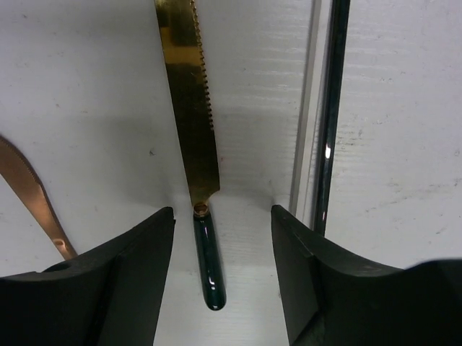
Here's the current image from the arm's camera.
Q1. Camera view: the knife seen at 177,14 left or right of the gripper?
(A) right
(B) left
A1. B

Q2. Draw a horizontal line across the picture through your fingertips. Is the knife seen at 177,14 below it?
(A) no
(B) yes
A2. A

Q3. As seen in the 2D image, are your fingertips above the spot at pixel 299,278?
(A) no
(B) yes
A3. B

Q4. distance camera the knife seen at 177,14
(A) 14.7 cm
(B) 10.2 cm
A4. B

